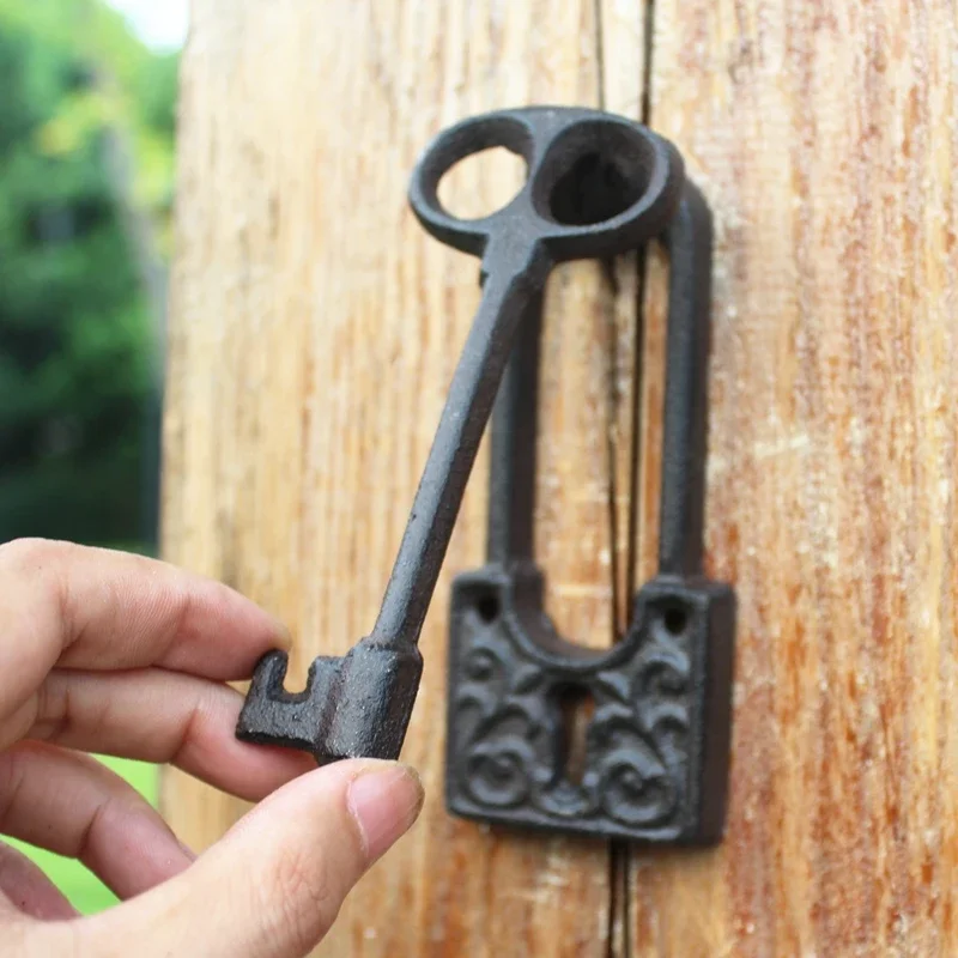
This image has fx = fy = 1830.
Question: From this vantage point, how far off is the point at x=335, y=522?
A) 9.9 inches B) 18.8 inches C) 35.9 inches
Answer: B

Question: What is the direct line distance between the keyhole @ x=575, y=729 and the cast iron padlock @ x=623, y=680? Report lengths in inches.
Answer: 0.8 inches.

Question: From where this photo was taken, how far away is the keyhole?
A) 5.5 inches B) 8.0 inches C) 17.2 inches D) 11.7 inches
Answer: C

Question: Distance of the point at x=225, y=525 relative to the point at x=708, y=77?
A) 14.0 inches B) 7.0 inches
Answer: B

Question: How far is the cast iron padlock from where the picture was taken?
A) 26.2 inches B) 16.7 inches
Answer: B

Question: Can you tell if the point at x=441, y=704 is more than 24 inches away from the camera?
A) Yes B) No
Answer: B

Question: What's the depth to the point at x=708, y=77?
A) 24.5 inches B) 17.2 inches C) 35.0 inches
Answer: B

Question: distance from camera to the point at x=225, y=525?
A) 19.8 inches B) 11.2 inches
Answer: A

